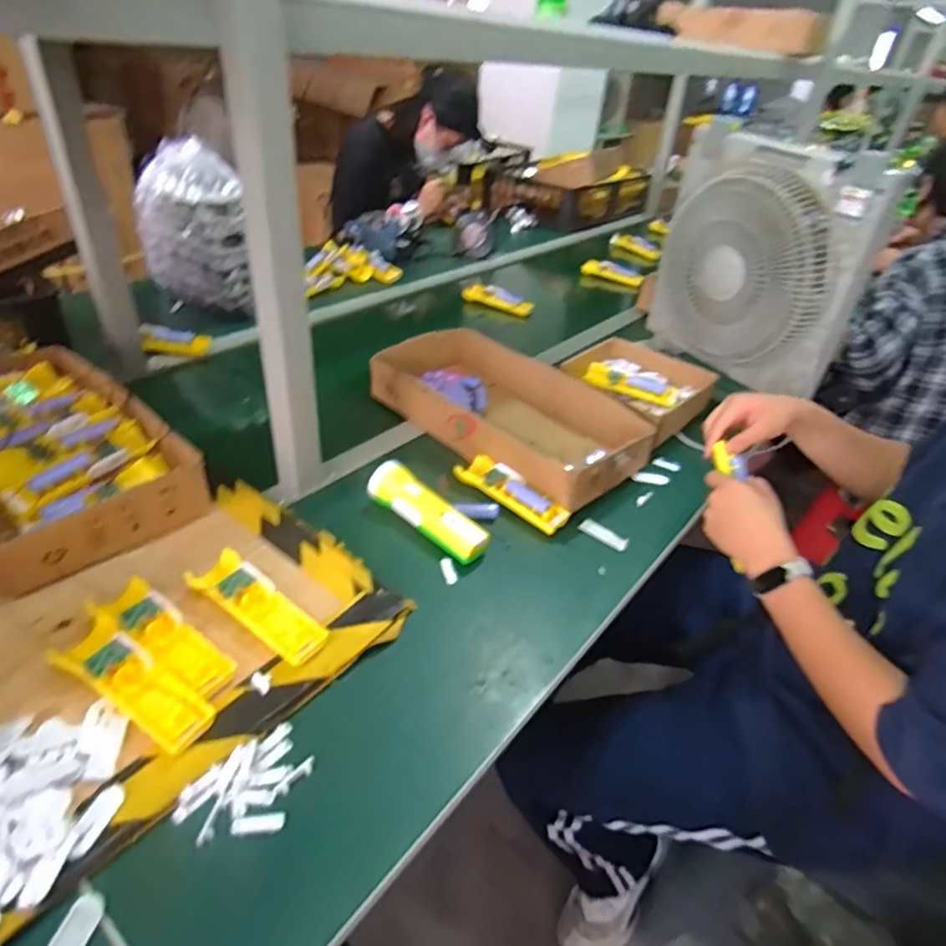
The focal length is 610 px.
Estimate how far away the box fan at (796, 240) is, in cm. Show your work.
Endpoints: (812, 143), (744, 386)
True size ≈ 42.8 cm
Size in pixels = √((812 − 744)² + (386 − 143)²) = 252 px
Distance from the camera = focal length × true size / size in pixels = 610 × 42.8 / 252 = 103.6 cm
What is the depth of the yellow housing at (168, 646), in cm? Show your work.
Endpoints: (121, 594), (225, 689)
True size ≈ 13.3 cm
Size in pixels = √((225 − 121)² + (689 − 594)²) = 141 px
Distance from the camera = focal length × true size / size in pixels = 610 × 13.3 / 141 = 57.5 cm
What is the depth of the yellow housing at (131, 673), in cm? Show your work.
Endpoints: (81, 640), (195, 739)
True size ≈ 13.2 cm
Size in pixels = √((195 − 81)² + (739 − 640)²) = 151 px
Distance from the camera = focal length × true size / size in pixels = 610 × 13.2 / 151 = 53.3 cm
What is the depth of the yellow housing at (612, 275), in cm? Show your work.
Endpoints: (582, 264), (643, 282)
True size ≈ 17.3 cm
Size in pixels = √((643 − 582)² + (282 − 264)²) = 64 px
Distance from the camera = focal length × true size / size in pixels = 610 × 17.3 / 64 = 164.9 cm
